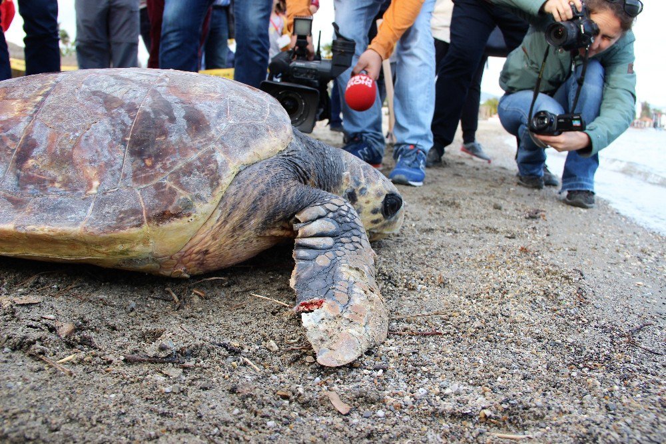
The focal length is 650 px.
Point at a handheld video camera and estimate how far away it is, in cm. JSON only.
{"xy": [307, 76], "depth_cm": 208.8}
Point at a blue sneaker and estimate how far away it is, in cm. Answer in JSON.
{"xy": [364, 151], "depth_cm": 229.0}
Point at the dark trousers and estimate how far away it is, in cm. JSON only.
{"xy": [471, 93], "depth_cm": 286.7}
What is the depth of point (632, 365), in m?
1.192
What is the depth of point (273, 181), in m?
1.380
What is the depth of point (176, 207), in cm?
129.3
